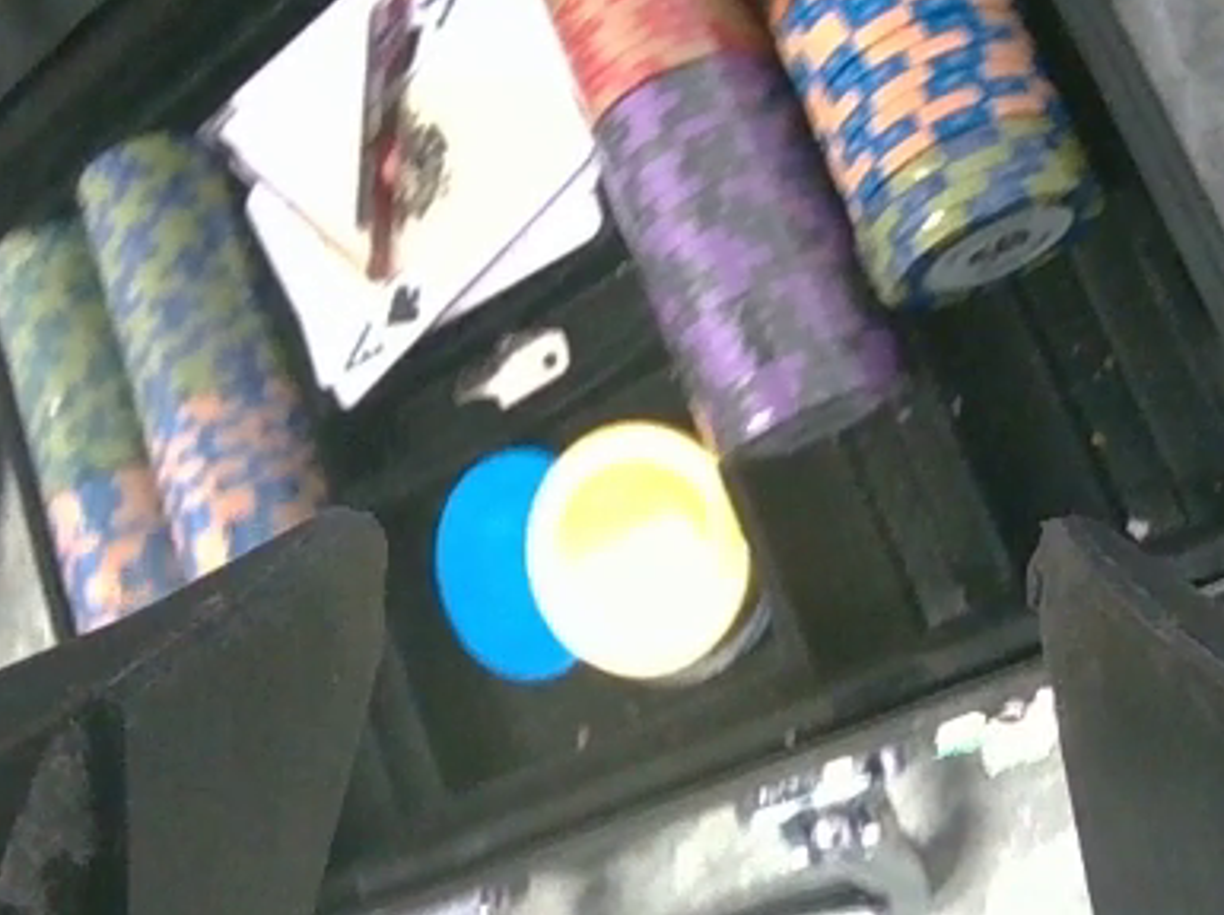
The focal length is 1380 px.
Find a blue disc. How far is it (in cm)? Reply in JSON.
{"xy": [481, 582], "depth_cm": 30.6}
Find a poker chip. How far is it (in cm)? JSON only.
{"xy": [716, 185], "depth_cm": 24.3}
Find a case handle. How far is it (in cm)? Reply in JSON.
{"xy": [856, 897], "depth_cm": 26.9}
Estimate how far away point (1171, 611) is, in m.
0.110
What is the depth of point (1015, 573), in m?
0.234
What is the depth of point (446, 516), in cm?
31.4
